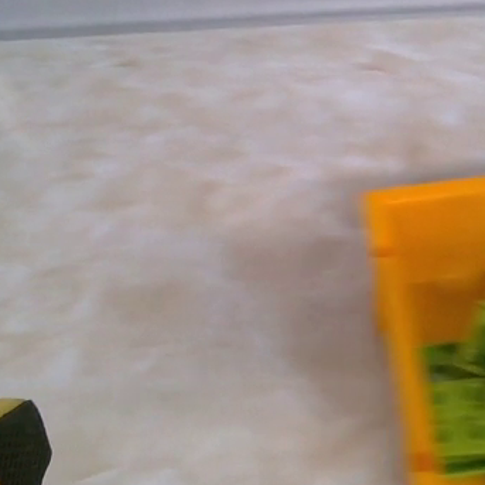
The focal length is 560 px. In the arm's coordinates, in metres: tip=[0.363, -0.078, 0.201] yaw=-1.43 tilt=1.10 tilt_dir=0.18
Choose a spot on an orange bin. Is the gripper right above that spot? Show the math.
Orange bin: at (444, 238)
Spot straight below the gripper: below the picture
Gap right in the picture: about 0.056 m
Gap up in the picture: about 0.140 m
Picture right, in the arm's axes = (cos(yaw), sin(yaw)) = (cos(-1.43), sin(-1.43)) = (0.140, -0.990)
Picture up, in the arm's axes = (-sin(yaw), cos(yaw)) = (0.990, 0.140)
Move = gap right * picture right + gap up * picture up = 0.056 * (0.140, -0.990) + 0.140 * (0.990, 0.140) = (0.146, -0.036) m
Target = tip + move = (0.363, -0.078) + (0.146, -0.036) = (0.509, -0.114) m
Length of the move = sqrt(0.146^2 + (-0.036)^2) = 0.150 m
Lined up (within 0.02 m)? 0.150 >= 0.02, so no
